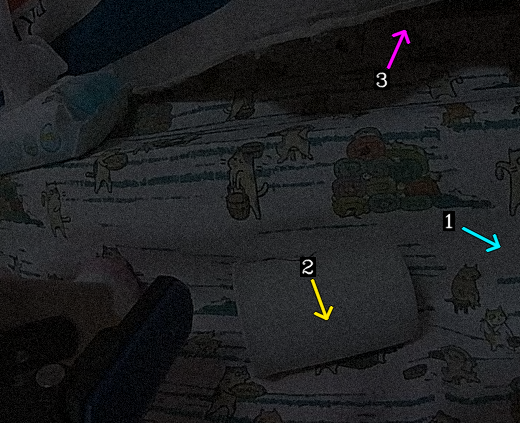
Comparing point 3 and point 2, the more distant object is point 3.
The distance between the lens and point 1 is 30 centimetres.
